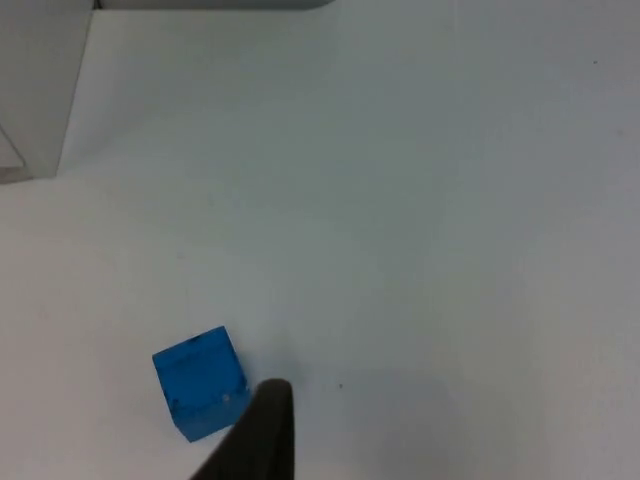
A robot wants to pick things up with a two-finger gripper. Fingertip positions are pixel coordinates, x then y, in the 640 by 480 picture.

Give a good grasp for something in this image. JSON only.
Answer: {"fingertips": [[156, 411], [258, 365]]}

